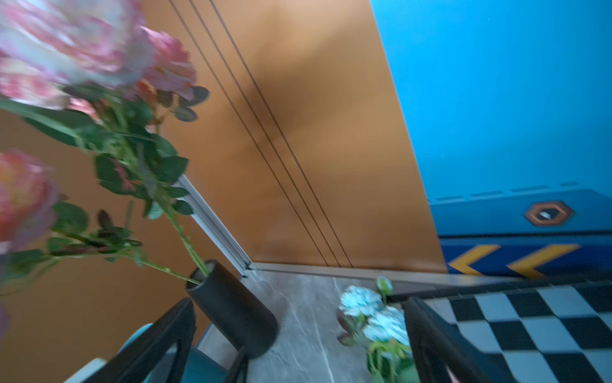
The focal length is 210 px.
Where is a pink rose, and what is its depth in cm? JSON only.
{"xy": [171, 75], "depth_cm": 22.4}
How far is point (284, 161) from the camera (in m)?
0.44
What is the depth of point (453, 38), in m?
0.24
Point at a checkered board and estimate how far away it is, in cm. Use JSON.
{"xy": [542, 330], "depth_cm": 26.3}
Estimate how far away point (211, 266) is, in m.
0.41
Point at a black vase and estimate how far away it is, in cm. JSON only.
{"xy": [234, 310], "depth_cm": 41.3}
